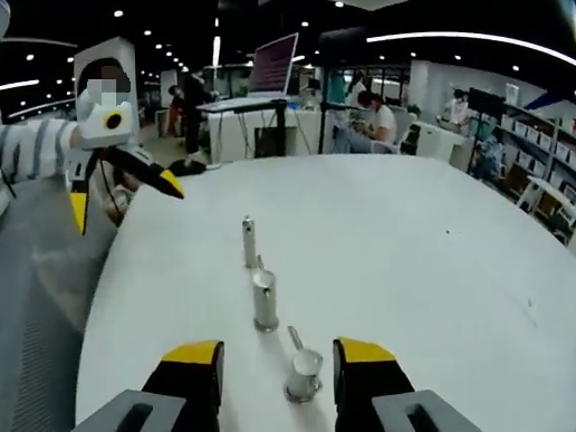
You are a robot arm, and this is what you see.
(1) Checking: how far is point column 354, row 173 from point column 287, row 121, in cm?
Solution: A straight line from point column 354, row 173 to point column 287, row 121 would be 159.0cm long.
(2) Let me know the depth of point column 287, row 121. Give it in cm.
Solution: The estimated depth of point column 287, row 121 from the camera is 201.3cm.
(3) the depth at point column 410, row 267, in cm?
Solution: The camera is separated from point column 410, row 267 by 29.6cm.
